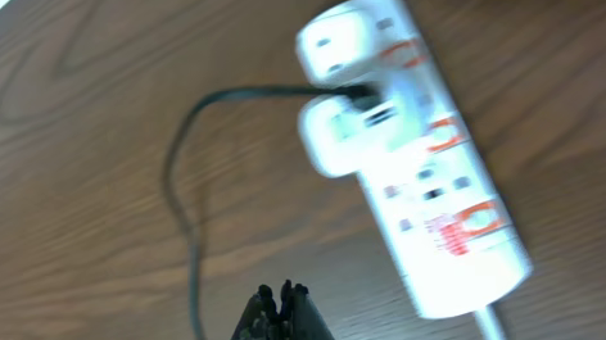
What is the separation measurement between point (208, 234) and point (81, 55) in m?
0.217

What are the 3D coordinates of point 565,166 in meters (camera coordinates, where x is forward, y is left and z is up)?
(0.256, -0.152, 0.002)

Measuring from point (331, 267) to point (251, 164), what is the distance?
9.9 cm

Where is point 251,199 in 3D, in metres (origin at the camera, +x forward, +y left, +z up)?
(0.324, 0.041, -0.023)

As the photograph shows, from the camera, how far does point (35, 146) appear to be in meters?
0.405

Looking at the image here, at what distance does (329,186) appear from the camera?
30.3 cm

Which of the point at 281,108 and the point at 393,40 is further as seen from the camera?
the point at 281,108

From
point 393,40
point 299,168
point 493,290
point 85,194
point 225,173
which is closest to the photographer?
point 493,290

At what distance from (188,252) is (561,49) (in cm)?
29.7

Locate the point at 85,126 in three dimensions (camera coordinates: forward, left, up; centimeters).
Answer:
(38.2, 20.9, 4.2)

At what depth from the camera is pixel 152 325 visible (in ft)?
1.166

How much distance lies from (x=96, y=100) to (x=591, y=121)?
1.250ft

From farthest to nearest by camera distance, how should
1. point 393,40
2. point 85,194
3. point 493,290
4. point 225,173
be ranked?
1. point 85,194
2. point 225,173
3. point 393,40
4. point 493,290

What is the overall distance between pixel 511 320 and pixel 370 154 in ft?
0.451

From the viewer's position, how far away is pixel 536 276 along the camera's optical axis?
0.854 feet

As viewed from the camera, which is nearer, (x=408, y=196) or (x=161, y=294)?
(x=408, y=196)

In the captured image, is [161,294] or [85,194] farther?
[85,194]

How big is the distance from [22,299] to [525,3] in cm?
51.4

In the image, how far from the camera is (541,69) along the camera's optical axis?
261mm

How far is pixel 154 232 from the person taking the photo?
35.5 centimetres

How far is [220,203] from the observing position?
0.333m

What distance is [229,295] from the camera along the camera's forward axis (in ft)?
1.082

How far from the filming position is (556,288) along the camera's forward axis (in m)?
0.257
